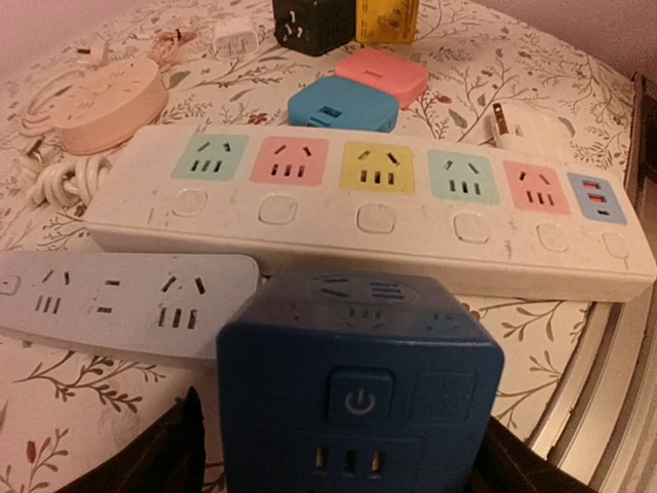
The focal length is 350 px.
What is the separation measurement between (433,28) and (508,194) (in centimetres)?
29.3

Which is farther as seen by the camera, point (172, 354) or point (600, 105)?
point (600, 105)

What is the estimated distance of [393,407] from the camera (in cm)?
6.1

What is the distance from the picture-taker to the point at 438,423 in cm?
6.1

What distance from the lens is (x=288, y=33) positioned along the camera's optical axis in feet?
0.918

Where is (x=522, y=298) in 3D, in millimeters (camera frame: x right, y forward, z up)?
(97, 153, -28)

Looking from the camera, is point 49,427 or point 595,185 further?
point 595,185

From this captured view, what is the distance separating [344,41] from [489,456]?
13.12 inches

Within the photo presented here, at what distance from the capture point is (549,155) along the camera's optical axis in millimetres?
189

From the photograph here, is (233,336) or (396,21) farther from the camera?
(396,21)

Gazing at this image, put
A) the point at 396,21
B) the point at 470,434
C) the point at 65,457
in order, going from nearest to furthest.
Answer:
the point at 470,434, the point at 65,457, the point at 396,21

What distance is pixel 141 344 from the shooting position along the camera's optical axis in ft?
0.377

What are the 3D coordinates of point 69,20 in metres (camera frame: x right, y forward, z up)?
(-0.424, 0.391, 0.368)

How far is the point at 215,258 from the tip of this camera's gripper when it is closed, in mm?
77

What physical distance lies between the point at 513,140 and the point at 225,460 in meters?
0.225

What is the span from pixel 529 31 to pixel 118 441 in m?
0.583

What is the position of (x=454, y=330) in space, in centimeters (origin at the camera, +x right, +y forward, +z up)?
(2.6, 6.6, -1.8)

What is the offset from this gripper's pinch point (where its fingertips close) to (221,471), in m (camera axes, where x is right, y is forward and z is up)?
(-0.041, 0.019, -0.038)

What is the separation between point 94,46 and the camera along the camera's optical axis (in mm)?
277

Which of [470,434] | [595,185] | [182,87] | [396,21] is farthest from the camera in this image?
[396,21]

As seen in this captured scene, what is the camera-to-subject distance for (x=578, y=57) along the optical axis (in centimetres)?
33.5

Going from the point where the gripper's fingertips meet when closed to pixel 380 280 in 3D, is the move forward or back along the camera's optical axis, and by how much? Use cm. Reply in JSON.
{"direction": "forward", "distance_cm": 2.1}

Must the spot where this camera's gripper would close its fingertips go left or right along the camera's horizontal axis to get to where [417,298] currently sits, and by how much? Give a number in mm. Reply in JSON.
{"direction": "right", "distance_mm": 25}

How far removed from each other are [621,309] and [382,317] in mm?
170

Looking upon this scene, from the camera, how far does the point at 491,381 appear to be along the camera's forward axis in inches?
2.36

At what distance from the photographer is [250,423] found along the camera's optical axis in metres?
0.063

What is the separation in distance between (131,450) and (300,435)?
39 millimetres
